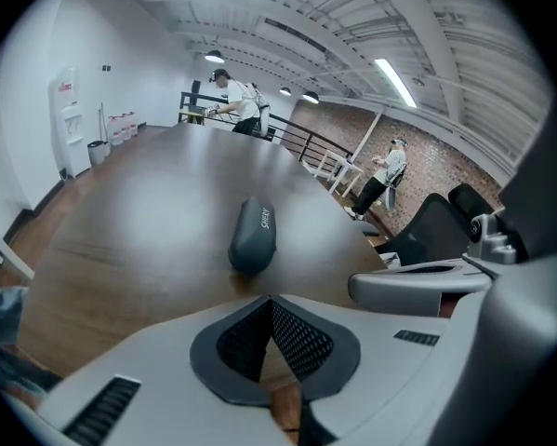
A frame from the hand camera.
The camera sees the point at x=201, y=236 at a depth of 21.4cm.
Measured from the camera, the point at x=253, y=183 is 40.7cm away.
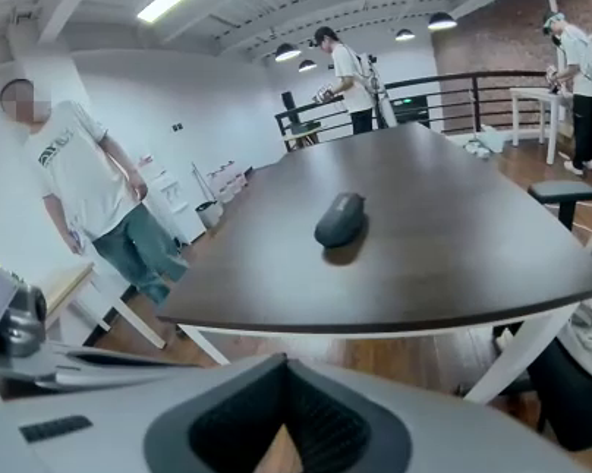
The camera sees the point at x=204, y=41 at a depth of 324.9cm.
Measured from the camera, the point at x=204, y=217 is 261.7cm away.
